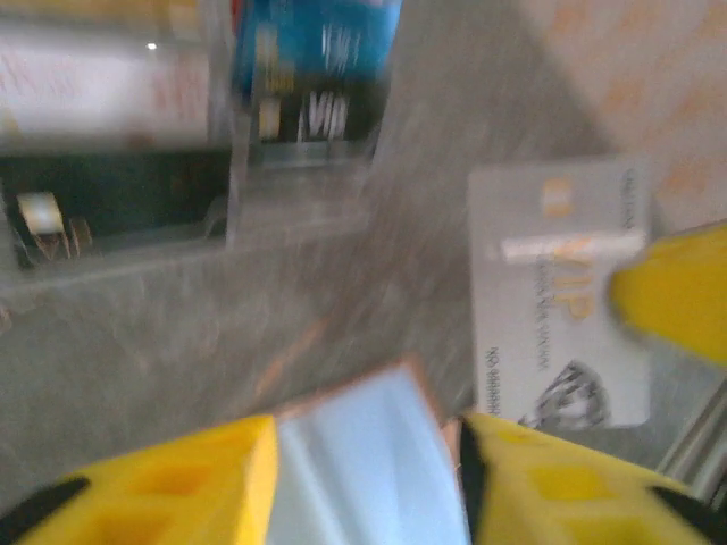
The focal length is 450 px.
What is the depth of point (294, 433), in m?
0.20
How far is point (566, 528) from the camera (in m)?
0.05
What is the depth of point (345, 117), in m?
0.24
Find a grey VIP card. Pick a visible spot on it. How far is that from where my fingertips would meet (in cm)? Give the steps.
Where the fingertips would meet: pixel (363, 439), depth ≈ 9.4 cm
Grey VIP card: pixel (559, 298), depth ≈ 14.1 cm
Ahead = object depth − fingertip depth = 14.1 − 9.4 = 4.7 cm
Right of the fingertips ≈ 6.3 cm
Down from the fingertips ≈ -2.7 cm
Total distance = √(ahead² + right² + down²) = √(4.7² + 6.3² + (-2.7)²) = 8.3 cm
